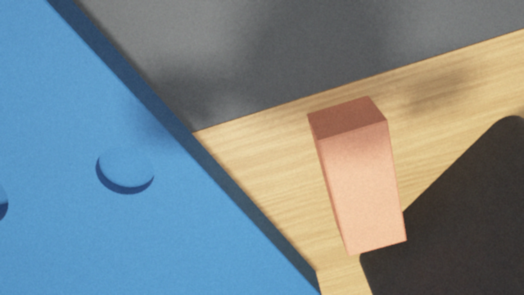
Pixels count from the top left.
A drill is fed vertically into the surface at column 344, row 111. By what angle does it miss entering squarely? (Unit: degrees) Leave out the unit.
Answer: 90
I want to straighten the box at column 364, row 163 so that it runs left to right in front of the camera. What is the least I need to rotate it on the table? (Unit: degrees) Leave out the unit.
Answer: 73
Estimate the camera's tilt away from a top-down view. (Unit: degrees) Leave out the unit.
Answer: 30
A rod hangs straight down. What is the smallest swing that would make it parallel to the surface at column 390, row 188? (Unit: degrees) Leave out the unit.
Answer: 90
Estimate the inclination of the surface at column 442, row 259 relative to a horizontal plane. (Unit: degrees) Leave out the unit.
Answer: 90
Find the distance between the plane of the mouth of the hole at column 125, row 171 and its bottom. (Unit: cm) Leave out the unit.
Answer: 0.5
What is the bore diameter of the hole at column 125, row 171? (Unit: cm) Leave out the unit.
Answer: 2.2
